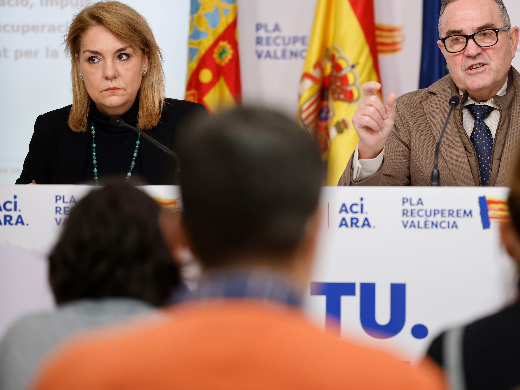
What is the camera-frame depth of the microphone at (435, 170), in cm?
504.2
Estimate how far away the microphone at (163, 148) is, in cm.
511.5
